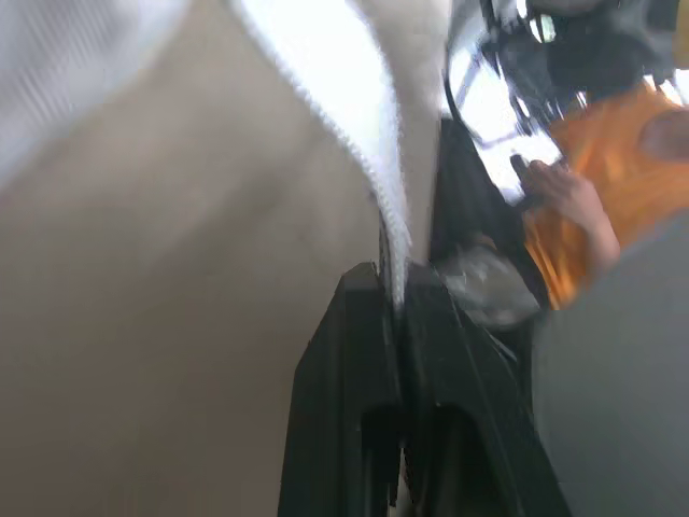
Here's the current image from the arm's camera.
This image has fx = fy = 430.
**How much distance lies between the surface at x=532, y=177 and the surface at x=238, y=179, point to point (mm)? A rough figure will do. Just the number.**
889

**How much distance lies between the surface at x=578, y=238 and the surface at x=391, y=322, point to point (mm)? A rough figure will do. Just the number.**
940

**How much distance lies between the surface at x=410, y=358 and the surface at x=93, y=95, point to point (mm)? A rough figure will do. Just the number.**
91

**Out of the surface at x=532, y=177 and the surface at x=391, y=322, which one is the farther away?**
surface at x=532, y=177

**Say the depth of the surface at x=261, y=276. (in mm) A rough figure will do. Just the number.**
106

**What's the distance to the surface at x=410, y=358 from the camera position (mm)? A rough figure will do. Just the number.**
65

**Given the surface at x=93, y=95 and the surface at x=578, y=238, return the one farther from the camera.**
surface at x=578, y=238

